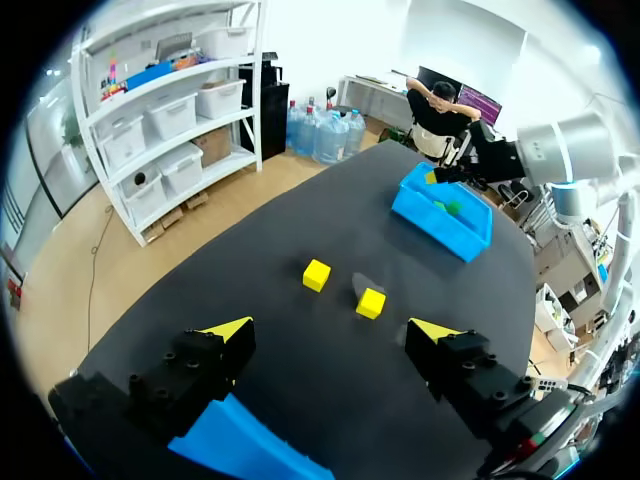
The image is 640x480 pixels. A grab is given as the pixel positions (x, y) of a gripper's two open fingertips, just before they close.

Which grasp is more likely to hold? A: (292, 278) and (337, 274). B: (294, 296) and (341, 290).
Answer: A

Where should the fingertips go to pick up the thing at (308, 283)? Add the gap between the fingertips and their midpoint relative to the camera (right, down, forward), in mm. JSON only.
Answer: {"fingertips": [[301, 271], [331, 286]], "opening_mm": 52, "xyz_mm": [-21, 52, 319]}

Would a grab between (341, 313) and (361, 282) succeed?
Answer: No

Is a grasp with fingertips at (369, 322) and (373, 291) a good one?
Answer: Yes

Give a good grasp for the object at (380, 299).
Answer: [[352, 299], [384, 312]]

